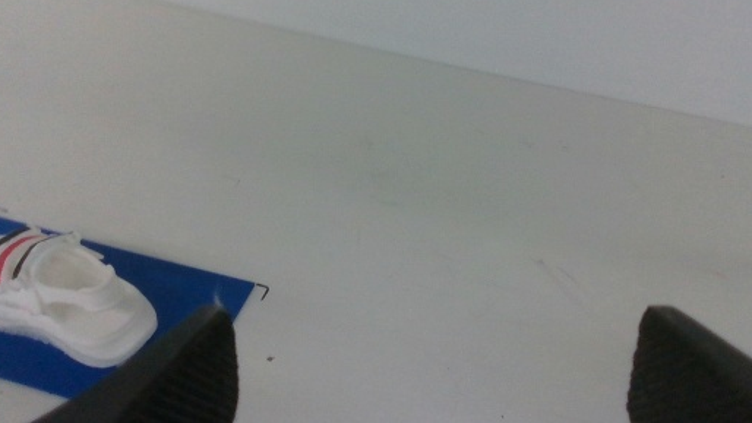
Looking down the gripper's axis, the fingertips are behind the shoe located at column 60, row 299 by 8.1 in.
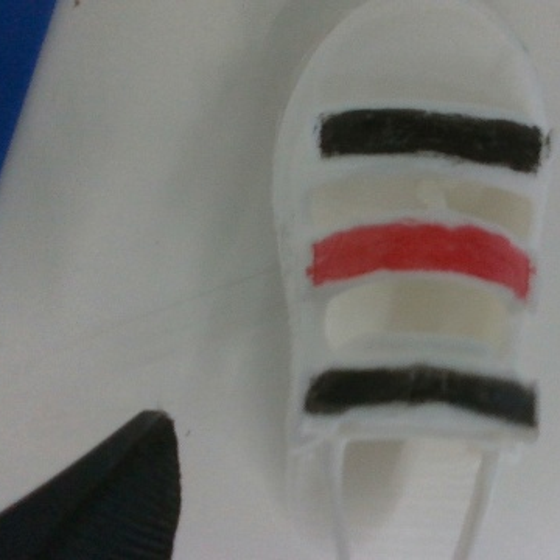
Looking down the gripper's axis, the fingertips are behind the shoe located at column 416, row 234 by 0.7 in.
